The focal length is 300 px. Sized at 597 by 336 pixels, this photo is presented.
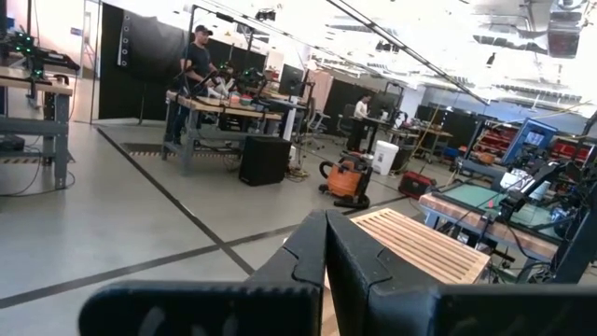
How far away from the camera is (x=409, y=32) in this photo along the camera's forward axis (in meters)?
5.236

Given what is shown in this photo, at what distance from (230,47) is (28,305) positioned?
434.8cm

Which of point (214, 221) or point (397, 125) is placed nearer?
point (214, 221)

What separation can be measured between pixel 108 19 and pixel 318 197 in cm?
431.4

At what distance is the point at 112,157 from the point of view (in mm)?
3633

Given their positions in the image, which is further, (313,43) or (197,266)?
(313,43)

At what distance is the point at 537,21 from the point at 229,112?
4.133 m

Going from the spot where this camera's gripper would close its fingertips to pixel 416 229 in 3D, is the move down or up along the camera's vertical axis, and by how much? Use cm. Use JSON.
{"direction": "down", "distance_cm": 11.9}

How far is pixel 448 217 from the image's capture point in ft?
5.288

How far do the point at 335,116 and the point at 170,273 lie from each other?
4.540m

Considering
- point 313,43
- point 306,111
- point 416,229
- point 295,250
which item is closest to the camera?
point 295,250

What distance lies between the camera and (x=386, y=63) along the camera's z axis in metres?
5.638

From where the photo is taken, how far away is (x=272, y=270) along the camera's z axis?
6.5cm

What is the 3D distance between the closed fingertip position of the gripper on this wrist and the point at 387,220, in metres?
0.649

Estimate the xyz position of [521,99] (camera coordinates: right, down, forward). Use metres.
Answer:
(3.697, -1.186, 4.988)

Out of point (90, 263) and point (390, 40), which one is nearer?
point (90, 263)

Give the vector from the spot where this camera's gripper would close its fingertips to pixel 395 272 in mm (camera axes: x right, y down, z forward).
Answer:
(10, 2, -46)

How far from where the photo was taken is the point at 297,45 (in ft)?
18.226

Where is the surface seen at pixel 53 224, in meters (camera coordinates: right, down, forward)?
(-1.737, 0.380, 2.101)

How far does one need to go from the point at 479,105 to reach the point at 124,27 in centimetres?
618.4

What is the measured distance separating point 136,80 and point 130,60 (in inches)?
13.36

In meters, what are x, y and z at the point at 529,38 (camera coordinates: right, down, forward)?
(3.289, -1.892, 4.290)

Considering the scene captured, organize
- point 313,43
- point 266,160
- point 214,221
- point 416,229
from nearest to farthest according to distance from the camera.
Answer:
point 416,229 → point 214,221 → point 266,160 → point 313,43

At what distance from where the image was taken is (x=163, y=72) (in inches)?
201.72

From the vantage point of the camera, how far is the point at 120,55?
4.871 m

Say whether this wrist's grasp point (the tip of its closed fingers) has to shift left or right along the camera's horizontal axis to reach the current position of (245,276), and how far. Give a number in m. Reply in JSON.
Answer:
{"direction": "left", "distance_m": 0.384}

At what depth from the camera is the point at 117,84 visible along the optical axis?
5003 millimetres
